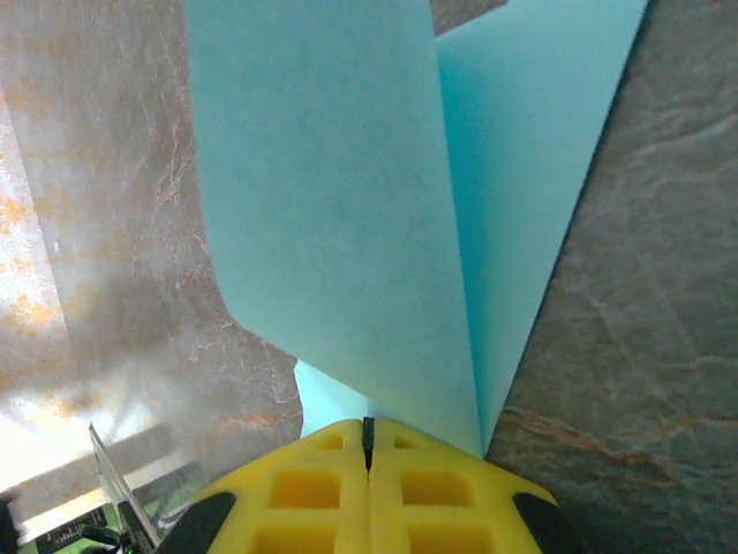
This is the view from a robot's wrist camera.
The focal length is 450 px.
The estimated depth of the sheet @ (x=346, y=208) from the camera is 6.4 cm.
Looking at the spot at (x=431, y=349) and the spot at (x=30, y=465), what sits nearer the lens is the spot at (x=431, y=349).
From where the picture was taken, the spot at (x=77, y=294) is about 41.9 cm away.
